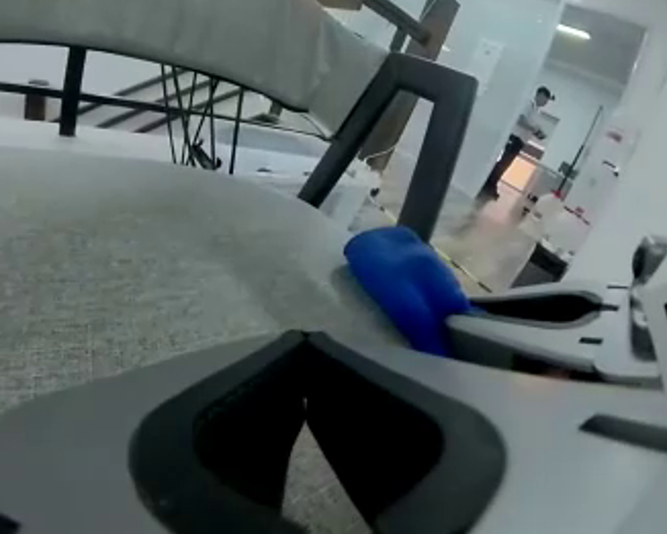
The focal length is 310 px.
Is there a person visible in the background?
Yes, someone in dark trousers is standing in the background near the doorway.
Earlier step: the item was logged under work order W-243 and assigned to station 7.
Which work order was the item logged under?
The item was logged under work order W-243.
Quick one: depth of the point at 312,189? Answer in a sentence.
It's about 0.381 m away.
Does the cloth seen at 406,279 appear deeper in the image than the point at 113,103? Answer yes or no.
no
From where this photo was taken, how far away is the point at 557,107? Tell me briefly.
2.960 m from the camera.
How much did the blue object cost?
The photo doesn't show a price for the blue object, so I can't tell.
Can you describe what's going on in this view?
The camera looks past dark gripper fingers over a grey fabric-like surface, with another gripper on the right by a soft-looking blue object. A dark, angular handle-like frame stands behind the blue object. Farther back there are white walls and a doorway, with a person standing in the room beyond.
